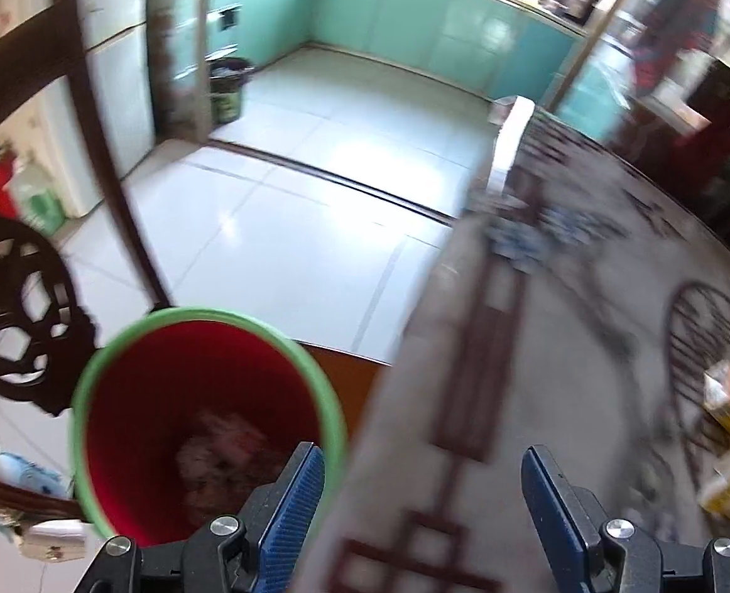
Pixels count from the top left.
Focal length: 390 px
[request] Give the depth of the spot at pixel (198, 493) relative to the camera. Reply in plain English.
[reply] From the lens, the spot at pixel (198, 493) is about 16 in away.
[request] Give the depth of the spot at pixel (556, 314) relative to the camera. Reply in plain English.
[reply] From the lens, the spot at pixel (556, 314) is about 12 in away.
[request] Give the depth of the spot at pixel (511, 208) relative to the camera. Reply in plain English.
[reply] From the lens, the spot at pixel (511, 208) is about 15 in away.
